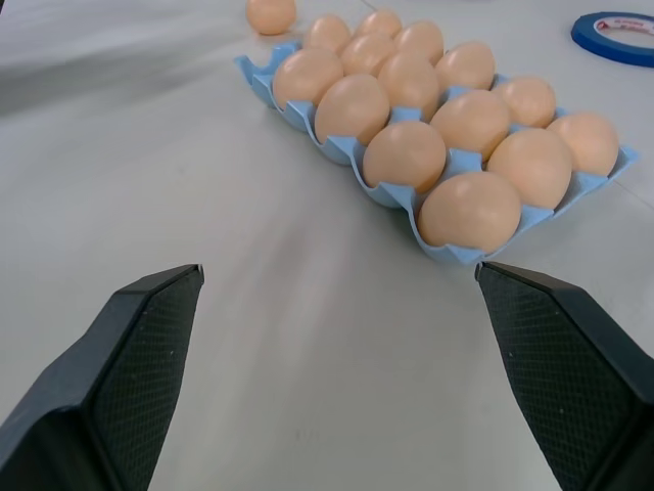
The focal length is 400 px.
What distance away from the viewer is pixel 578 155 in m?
0.216

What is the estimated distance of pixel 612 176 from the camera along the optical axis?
22.9 centimetres

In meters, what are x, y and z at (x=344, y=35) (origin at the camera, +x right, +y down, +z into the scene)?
(0.018, -0.160, 0.305)

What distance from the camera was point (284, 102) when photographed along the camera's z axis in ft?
0.851

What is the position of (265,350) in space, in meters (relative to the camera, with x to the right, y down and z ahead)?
(-0.024, 0.046, 0.176)

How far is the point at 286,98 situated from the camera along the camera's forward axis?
0.257 m

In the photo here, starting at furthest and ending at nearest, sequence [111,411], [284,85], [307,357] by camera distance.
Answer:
[284,85]
[307,357]
[111,411]

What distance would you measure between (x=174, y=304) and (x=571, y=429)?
0.076 meters

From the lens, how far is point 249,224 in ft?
0.748

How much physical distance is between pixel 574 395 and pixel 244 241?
0.177 meters

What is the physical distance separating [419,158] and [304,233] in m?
0.073

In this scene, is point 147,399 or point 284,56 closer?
point 147,399

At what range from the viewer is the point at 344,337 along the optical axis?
0.180 m

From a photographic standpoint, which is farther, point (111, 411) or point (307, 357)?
point (307, 357)

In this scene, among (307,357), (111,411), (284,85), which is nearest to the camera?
(111,411)

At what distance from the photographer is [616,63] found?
381 millimetres

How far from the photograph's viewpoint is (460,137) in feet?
0.730

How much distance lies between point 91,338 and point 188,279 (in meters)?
0.032

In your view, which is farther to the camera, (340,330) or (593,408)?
(340,330)

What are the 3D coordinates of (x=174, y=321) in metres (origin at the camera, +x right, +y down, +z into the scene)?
(-0.030, 0.016, 0.083)

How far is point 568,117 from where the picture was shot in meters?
0.226

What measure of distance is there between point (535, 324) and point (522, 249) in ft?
0.531
